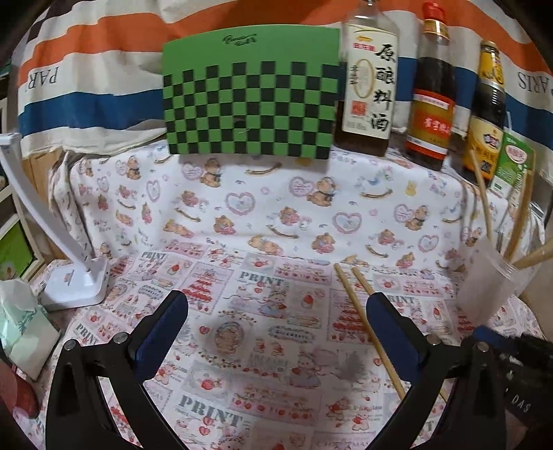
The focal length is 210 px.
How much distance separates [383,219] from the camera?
240 millimetres

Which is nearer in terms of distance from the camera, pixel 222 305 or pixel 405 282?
pixel 222 305

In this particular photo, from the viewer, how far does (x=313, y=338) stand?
18.8 cm

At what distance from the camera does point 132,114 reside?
0.229m

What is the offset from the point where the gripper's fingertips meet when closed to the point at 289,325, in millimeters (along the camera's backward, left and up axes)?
(-70, -15, -62)

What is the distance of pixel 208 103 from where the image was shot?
170mm

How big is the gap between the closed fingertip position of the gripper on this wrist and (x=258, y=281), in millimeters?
126

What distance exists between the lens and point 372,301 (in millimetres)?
101

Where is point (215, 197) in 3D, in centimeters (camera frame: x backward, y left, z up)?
(-25.4, 7.4, 4.1)

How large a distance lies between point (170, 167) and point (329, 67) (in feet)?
0.695

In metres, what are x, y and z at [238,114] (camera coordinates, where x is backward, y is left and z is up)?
(-0.175, 0.034, 0.109)

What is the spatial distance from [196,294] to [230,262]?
6.7 centimetres

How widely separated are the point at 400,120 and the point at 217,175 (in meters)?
0.252

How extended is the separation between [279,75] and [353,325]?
25.3 cm

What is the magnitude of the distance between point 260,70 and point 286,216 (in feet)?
0.550

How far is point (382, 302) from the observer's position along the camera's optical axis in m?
0.092

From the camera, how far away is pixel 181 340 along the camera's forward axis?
175mm

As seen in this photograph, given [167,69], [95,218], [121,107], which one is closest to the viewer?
[167,69]

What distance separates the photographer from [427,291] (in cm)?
23.3

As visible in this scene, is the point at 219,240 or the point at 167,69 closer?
the point at 167,69

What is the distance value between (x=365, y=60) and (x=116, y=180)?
0.380m

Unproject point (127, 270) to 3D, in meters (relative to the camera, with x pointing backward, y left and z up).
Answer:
(-0.272, 0.233, -0.062)

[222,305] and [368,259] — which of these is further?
[368,259]

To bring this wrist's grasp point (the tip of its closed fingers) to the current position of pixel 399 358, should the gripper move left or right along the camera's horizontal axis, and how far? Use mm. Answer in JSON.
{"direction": "right", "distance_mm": 52}

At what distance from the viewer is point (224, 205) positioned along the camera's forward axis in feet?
0.846

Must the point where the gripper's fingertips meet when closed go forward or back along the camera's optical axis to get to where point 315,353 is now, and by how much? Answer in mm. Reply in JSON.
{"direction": "forward", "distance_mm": 43}

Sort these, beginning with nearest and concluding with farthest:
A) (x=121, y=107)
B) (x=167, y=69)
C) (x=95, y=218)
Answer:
1. (x=167, y=69)
2. (x=121, y=107)
3. (x=95, y=218)
